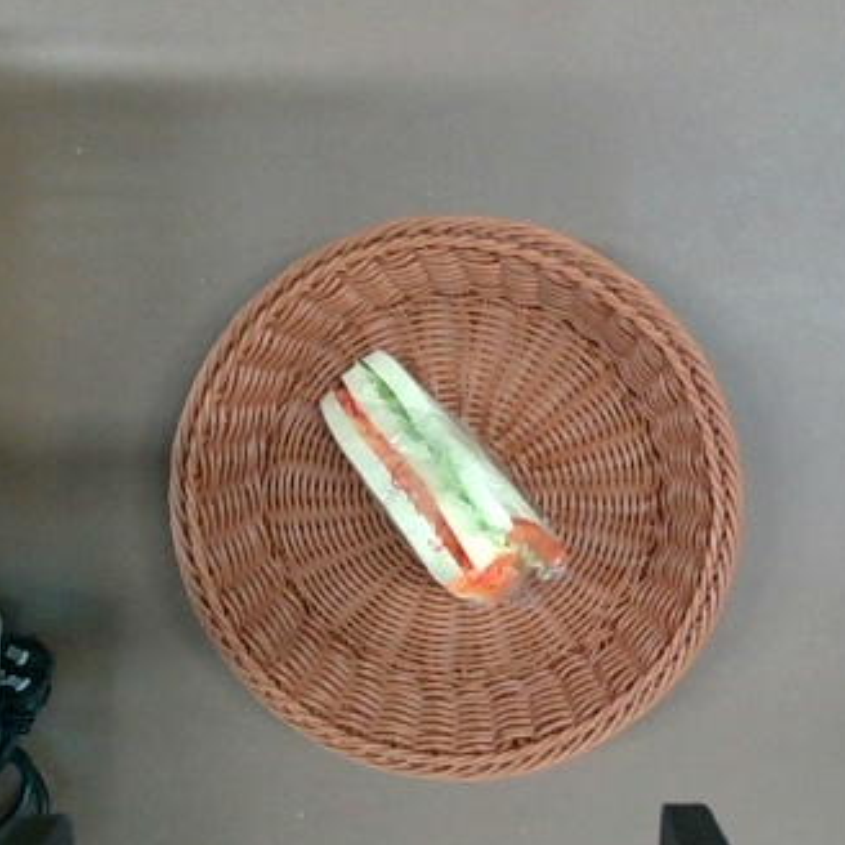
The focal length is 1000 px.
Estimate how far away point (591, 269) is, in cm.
49.0
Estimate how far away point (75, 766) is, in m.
0.593
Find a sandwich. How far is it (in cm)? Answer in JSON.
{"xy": [441, 477], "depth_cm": 46.6}
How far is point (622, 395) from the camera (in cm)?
54.3
